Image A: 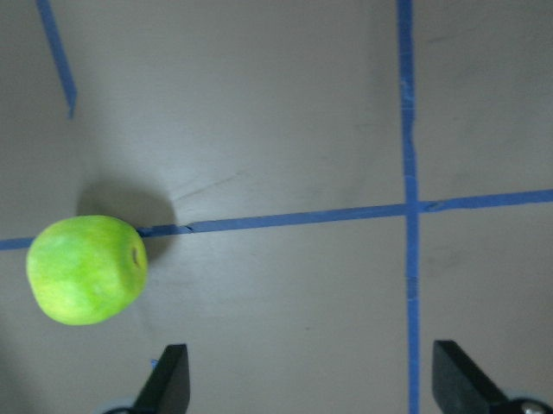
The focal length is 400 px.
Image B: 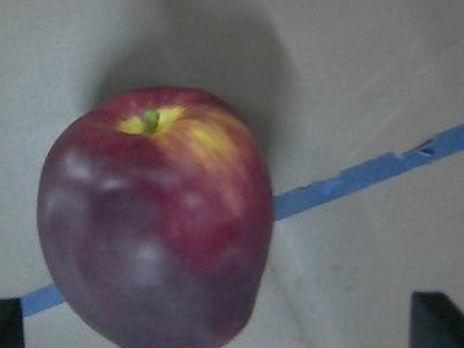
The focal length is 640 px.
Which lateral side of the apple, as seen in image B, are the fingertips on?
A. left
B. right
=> B.
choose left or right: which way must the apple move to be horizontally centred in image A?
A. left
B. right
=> B.
